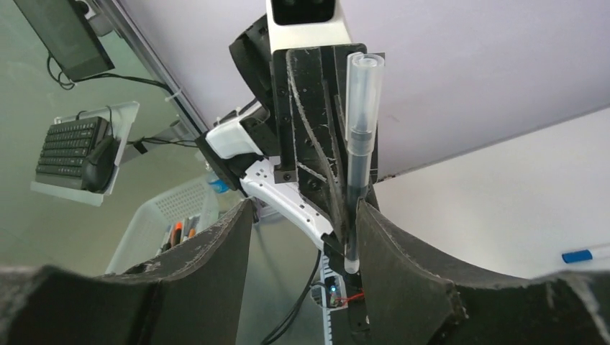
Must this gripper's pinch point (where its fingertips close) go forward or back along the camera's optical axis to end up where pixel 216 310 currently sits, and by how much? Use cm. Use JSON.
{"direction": "back", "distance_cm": 6.3}

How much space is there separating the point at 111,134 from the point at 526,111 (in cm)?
89.5

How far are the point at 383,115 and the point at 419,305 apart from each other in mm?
698

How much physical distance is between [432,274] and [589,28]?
83.0 cm

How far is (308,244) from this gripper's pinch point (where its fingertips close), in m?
0.567

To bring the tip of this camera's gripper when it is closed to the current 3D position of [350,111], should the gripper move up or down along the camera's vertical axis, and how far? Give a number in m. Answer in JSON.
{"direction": "up", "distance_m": 0.040}

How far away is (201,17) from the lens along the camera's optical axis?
0.581 m

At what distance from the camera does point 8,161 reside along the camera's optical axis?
3.201ft

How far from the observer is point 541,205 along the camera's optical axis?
1.806 feet

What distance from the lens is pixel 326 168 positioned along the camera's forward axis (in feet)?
0.584

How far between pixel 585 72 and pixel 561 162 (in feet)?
0.776

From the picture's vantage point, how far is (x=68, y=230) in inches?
45.61

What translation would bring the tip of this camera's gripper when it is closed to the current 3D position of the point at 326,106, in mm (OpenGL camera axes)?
(13, 57, -39)

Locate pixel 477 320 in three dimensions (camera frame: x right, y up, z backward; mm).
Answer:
(28, -25, -51)

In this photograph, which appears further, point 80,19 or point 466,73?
point 466,73

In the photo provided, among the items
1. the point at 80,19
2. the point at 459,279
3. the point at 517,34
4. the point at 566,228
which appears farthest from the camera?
the point at 517,34

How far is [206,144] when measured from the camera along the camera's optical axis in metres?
0.531

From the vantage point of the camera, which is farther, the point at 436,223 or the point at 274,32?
the point at 436,223

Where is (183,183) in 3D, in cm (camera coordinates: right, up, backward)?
(-34.7, -3.1, -86.6)

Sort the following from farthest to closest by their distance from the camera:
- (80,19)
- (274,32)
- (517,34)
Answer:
(517,34), (80,19), (274,32)

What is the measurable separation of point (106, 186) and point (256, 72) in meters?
0.399

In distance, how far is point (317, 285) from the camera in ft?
1.980

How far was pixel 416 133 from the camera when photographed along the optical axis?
0.756 meters

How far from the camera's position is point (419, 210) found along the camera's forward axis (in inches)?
25.65

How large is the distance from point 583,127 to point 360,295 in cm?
58.7

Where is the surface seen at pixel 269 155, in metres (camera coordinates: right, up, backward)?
(-0.046, 0.020, -0.373)

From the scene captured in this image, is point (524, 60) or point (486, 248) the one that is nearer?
point (486, 248)
